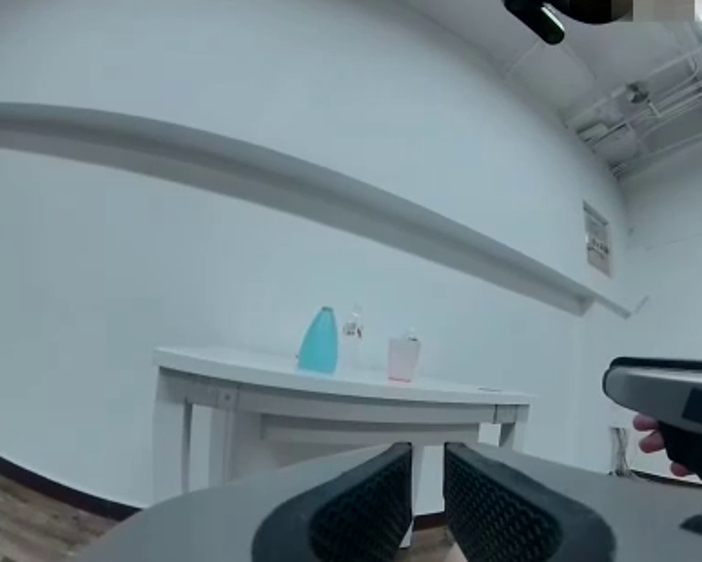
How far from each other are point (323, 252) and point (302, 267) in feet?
0.351

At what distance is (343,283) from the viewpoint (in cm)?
113.3

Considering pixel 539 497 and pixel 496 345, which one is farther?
pixel 496 345

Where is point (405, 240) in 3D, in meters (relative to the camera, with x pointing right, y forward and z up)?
(0.246, 1.251, 0.192)

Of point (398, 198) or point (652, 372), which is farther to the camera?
point (398, 198)

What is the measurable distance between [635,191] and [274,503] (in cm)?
339.8

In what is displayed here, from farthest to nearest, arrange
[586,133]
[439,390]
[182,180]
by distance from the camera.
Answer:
[586,133] → [182,180] → [439,390]

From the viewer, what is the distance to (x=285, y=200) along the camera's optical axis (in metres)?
1.145

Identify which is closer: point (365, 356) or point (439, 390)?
point (439, 390)

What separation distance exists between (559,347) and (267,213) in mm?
1833

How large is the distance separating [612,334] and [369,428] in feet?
7.372

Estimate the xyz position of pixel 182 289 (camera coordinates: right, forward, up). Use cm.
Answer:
(-61.6, 97.8, -1.9)

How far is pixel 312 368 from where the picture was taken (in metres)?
0.549

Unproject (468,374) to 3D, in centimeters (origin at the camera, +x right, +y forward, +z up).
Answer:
(56.1, 119.1, -45.7)

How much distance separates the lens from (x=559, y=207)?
1465 mm

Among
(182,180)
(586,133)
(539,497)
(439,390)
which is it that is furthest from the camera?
(586,133)

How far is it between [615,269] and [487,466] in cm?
259.6

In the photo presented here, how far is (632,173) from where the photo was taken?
1806 millimetres

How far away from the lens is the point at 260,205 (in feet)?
3.653

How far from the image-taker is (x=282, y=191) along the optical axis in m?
1.148

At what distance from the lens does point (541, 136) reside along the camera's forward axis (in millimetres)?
1577

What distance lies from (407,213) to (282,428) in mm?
1011

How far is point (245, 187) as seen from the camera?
1.111m
